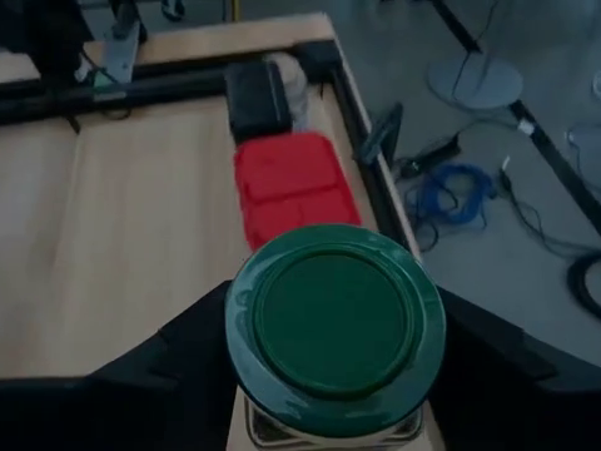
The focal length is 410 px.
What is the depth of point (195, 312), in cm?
8.3
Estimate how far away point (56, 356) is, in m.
0.223
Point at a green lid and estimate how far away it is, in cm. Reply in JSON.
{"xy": [336, 414], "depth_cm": 7.0}
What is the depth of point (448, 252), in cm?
128.4
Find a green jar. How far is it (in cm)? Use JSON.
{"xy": [336, 312], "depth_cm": 7.7}
